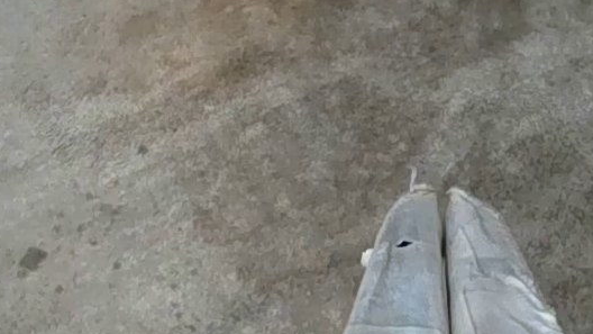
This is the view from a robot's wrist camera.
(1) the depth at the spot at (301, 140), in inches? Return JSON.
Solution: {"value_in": 28.0}
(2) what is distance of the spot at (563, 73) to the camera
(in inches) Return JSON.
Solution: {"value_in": 28.7}
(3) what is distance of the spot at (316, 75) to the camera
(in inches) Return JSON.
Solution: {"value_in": 28.9}
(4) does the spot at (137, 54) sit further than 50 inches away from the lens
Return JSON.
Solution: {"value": false}
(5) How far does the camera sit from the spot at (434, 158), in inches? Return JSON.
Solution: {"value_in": 27.6}
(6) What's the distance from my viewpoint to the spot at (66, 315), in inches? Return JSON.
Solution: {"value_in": 25.9}
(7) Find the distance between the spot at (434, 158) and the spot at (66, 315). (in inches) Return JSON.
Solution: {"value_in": 14.5}
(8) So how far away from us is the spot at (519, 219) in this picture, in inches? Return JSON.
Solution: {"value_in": 26.3}
